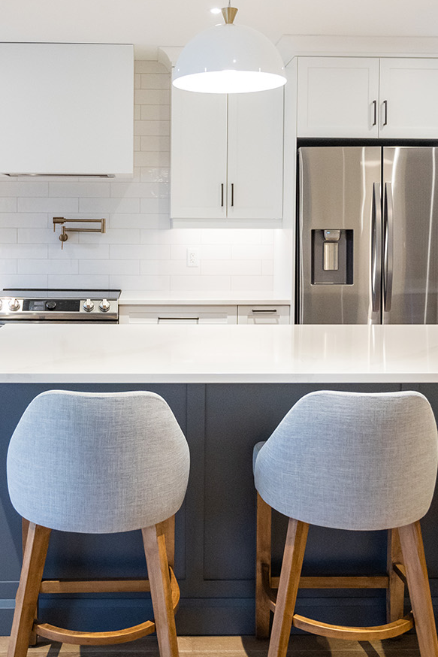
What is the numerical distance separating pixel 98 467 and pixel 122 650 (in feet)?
2.65

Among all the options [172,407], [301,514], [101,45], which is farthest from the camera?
[101,45]

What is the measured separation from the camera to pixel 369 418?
1846mm

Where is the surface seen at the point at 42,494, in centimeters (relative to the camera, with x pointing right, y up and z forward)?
(-44, -41, 182)

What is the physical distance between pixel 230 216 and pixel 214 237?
394 mm

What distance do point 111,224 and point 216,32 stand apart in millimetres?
2555

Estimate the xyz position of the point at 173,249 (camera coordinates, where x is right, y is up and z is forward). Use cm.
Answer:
(-30, 52, 474)

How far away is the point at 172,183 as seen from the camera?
4.34 meters

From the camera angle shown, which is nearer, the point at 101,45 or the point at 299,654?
the point at 299,654

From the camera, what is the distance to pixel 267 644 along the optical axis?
2.36 meters

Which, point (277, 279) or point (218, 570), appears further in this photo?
point (277, 279)

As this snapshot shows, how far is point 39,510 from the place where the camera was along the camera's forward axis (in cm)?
183

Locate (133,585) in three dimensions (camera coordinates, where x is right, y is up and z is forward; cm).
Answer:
(-25, -75, 219)

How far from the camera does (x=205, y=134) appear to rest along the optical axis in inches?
170

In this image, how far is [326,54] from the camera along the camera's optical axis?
4.04 metres

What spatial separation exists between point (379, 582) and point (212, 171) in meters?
2.69

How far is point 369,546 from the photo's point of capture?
7.94 ft

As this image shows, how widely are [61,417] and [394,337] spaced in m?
1.46

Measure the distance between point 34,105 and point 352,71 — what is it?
185 cm

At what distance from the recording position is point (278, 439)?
1.95 m

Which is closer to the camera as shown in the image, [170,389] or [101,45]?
[170,389]

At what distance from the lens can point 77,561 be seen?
2.30 meters

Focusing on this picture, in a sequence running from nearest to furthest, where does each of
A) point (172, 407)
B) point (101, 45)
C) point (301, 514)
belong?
point (301, 514), point (172, 407), point (101, 45)
